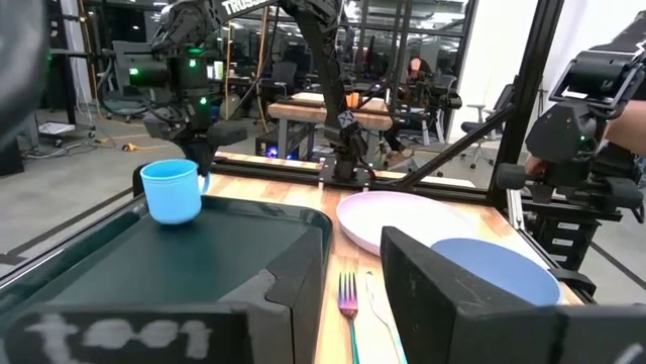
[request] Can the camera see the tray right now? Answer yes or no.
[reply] Yes
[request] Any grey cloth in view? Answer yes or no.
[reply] No
